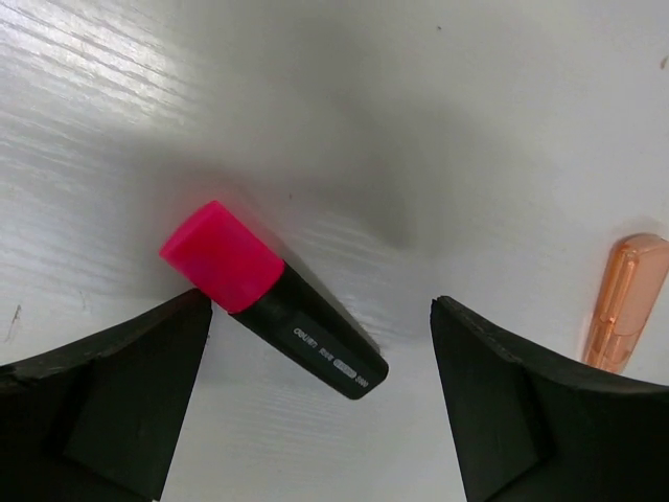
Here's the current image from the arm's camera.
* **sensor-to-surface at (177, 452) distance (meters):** 0.181
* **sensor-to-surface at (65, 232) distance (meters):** 0.130
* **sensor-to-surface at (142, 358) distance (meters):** 0.099
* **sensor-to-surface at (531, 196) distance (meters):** 0.166
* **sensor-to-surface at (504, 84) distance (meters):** 0.143
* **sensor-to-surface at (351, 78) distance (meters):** 0.130
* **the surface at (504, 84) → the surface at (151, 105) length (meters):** 0.117
